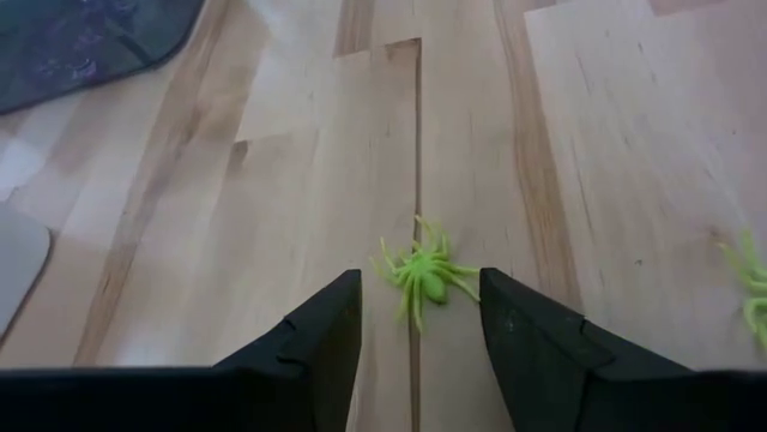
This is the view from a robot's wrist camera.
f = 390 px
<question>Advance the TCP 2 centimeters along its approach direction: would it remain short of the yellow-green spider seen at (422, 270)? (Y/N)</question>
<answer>N</answer>
